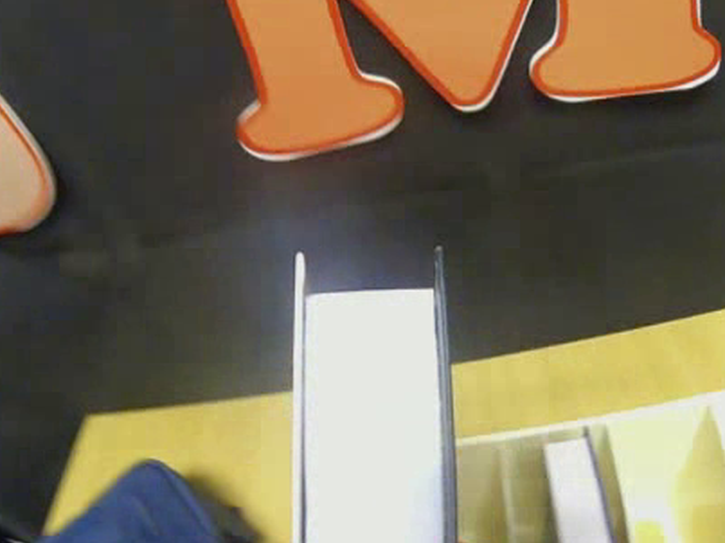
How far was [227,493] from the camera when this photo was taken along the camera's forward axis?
62.5 centimetres

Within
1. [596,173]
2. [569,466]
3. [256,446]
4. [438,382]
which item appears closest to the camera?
[438,382]

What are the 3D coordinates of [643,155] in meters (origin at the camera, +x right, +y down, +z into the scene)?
(0.245, -0.118, 0.465)

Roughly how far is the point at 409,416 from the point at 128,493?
0.540m

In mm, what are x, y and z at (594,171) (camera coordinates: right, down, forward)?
(200, -100, 475)

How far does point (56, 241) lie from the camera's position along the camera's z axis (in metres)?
0.499

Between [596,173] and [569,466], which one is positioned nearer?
[569,466]

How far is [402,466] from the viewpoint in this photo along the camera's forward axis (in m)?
0.122

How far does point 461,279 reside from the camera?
55.8cm

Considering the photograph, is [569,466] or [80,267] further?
[80,267]

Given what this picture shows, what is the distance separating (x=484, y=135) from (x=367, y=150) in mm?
93

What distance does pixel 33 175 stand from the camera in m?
0.442

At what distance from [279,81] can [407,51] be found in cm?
9.3

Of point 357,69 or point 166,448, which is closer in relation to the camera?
point 357,69

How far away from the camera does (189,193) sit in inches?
18.67

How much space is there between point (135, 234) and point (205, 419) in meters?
0.335

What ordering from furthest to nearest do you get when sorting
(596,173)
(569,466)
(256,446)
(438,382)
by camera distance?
(256,446), (596,173), (569,466), (438,382)

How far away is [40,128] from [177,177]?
0.127m

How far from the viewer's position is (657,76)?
394mm

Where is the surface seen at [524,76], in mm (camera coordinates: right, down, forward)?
(121, -166, 407)

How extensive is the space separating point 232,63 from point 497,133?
21.1 cm

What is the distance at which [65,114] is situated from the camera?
1.339ft

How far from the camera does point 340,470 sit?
0.398ft
